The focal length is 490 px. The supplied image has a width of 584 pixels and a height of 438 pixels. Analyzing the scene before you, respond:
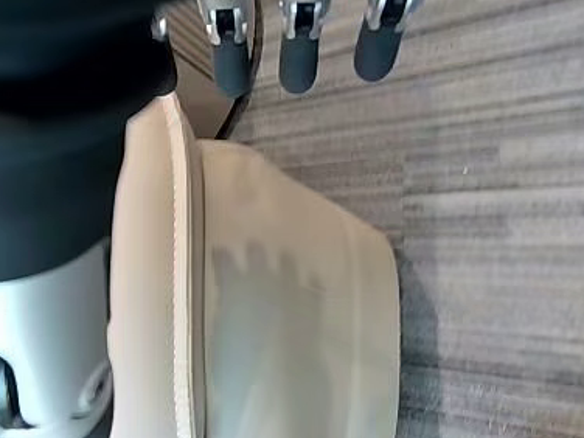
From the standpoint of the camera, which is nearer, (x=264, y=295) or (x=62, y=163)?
(x=62, y=163)

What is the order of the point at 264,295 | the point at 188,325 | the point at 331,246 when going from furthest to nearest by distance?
the point at 331,246
the point at 264,295
the point at 188,325

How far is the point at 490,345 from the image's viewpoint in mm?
635

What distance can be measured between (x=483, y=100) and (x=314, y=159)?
0.759ft

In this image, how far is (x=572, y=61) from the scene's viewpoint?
64.5cm

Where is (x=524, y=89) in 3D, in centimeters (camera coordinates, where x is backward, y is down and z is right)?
(-66.0, -16.2, 28.0)

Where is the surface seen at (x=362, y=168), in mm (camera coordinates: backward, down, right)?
(-723, -73, 98)

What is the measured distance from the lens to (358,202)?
0.717 metres

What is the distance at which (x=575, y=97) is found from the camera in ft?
2.091

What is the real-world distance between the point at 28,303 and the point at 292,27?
13.3cm

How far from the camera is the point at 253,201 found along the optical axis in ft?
1.056

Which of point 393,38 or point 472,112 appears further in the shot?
point 472,112

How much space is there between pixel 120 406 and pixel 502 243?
52.5 centimetres

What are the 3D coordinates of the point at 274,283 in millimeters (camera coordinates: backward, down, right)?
(-326, 42, -12)

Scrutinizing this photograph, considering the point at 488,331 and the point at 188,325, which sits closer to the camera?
the point at 188,325

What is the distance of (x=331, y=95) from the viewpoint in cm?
76.6

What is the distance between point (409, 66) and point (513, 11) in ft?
0.446

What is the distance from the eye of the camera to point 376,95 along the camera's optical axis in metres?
0.736

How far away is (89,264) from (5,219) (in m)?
0.018

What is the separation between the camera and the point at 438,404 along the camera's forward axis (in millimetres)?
646

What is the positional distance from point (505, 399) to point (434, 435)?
9.2cm

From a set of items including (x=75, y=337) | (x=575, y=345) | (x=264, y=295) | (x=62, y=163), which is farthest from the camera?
(x=575, y=345)

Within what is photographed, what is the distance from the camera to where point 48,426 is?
8.8 centimetres
